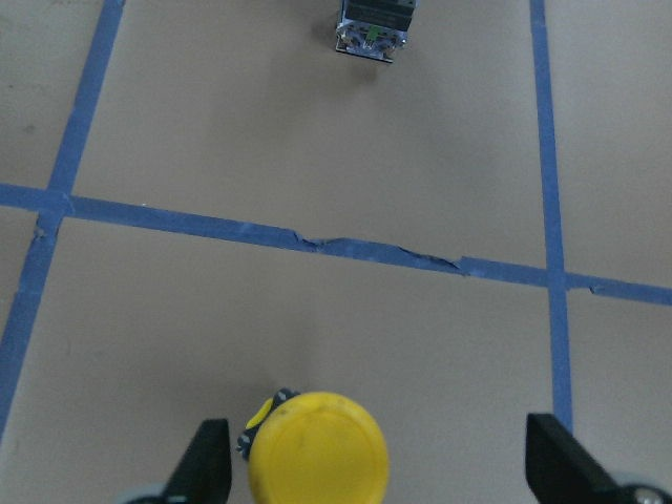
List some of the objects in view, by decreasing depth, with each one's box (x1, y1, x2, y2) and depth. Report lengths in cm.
- black and yellow object: [236, 388, 299, 460]; 19.4 cm
- black and yellow object: [248, 392, 388, 504]; 15.8 cm

